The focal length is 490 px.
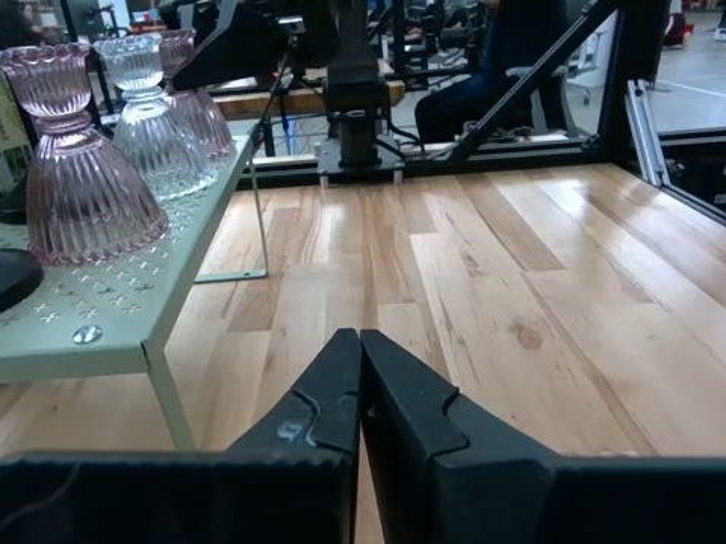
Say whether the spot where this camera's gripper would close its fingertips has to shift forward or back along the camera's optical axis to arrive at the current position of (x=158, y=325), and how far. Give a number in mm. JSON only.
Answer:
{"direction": "forward", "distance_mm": 75}

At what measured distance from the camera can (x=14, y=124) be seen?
0.304m

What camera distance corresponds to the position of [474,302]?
42.6cm

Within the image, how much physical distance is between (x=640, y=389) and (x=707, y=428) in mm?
40

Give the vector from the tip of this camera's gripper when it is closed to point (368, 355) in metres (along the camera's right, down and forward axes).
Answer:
(0.001, -0.005, -0.019)

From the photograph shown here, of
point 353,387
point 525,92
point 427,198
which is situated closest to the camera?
point 353,387

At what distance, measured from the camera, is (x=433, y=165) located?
0.819 m

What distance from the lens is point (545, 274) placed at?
462 millimetres

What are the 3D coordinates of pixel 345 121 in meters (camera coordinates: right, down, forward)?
(-0.027, -0.217, 0.709)

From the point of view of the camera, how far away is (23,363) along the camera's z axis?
0.171 metres

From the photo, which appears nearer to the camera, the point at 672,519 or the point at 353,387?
the point at 672,519

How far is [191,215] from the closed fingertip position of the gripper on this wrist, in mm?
203

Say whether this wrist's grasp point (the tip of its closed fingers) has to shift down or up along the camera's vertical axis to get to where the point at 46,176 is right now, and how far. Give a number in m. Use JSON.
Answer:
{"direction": "up", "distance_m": 0.070}

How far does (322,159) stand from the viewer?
2.593ft

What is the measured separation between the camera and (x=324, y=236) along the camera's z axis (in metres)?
0.564

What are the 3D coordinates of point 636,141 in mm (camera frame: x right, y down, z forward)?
(426, -205, 806)

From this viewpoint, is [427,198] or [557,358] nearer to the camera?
[557,358]

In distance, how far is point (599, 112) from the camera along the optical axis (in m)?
0.843

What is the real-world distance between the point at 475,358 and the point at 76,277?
0.867ft

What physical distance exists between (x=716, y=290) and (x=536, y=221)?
0.627 ft

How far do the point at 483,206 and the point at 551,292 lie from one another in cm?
21.5

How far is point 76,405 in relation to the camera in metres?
0.330

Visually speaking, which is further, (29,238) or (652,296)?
(652,296)

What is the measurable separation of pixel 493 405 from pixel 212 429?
0.591ft

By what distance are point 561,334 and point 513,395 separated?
8.1 centimetres

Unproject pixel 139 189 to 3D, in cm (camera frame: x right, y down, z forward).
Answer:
(-12.2, -4.5, 25.7)

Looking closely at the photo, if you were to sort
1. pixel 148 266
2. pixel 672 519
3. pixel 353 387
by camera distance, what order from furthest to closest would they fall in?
pixel 148 266 → pixel 353 387 → pixel 672 519
